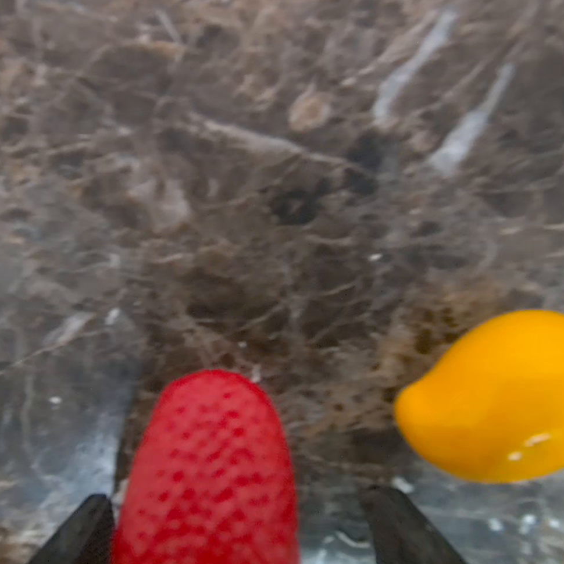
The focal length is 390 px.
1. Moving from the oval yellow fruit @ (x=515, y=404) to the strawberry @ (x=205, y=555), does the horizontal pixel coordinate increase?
no
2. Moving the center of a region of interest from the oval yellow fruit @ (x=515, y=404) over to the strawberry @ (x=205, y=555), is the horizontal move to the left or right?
left
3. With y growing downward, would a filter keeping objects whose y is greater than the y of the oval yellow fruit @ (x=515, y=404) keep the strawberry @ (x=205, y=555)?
yes
